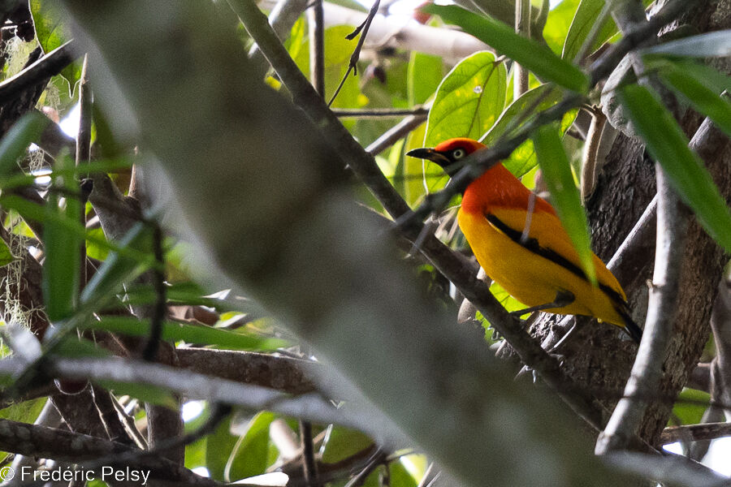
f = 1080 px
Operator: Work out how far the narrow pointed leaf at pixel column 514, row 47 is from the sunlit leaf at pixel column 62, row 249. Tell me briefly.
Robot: The distance is about 31.1 centimeters.
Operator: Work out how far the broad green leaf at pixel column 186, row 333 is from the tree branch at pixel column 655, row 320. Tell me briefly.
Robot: The distance is about 29.9 centimeters.
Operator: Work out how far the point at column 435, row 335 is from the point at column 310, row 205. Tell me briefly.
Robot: The distance is about 9.4 centimeters.
